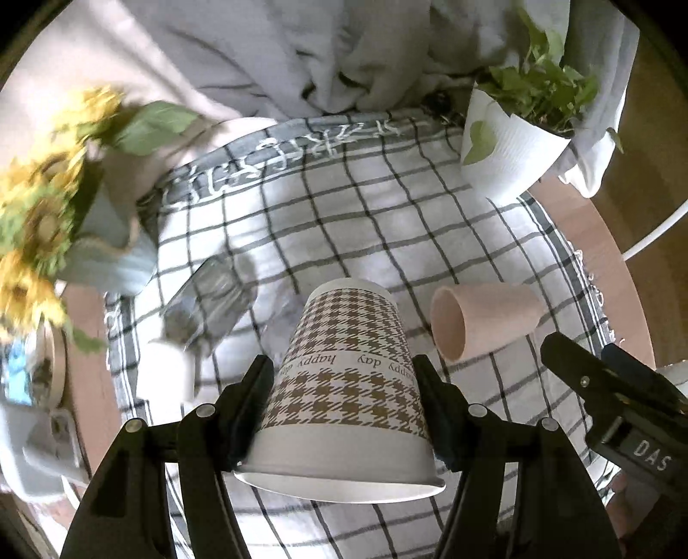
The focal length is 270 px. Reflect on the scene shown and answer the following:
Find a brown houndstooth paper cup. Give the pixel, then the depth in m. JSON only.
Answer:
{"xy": [344, 378], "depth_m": 0.078}

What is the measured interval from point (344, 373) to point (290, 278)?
0.233m

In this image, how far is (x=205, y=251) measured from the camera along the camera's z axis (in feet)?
1.052

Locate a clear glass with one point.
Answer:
[205,302]

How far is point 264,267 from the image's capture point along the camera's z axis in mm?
308

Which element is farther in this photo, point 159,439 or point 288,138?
point 288,138

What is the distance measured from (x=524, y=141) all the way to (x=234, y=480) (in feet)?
1.640

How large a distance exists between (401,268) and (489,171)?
0.186m

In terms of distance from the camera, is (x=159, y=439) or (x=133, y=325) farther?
(x=133, y=325)

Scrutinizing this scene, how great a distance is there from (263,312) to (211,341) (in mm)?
73

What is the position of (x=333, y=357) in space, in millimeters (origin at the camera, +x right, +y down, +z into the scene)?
(-2, 22, 87)

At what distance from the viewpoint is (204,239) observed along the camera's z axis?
328mm

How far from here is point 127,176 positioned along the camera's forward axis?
0.252 m

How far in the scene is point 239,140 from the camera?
326 millimetres

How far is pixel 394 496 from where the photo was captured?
0.082 meters

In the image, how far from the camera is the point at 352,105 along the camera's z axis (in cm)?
33.7

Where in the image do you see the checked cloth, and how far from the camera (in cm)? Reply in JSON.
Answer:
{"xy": [344, 214], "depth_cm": 32.6}

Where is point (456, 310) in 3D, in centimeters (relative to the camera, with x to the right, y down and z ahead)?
(11.3, 1.9, 24.2)

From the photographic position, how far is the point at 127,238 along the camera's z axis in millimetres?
238

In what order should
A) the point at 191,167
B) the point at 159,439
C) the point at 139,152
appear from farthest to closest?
1. the point at 191,167
2. the point at 139,152
3. the point at 159,439

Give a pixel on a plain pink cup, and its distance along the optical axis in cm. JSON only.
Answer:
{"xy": [482, 323], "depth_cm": 20.5}
